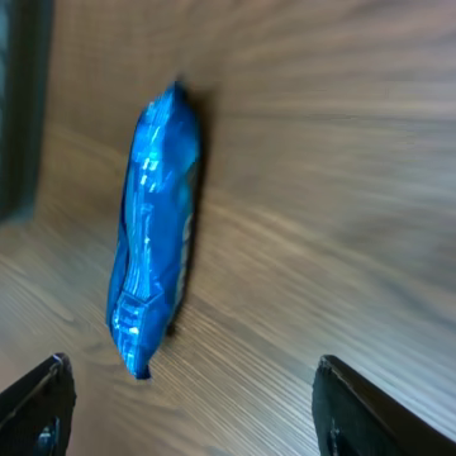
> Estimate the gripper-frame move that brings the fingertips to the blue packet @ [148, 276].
2.8 centimetres left, 6.5 centimetres down, 15.0 centimetres forward.
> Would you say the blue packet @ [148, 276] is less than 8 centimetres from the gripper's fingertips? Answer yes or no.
No.
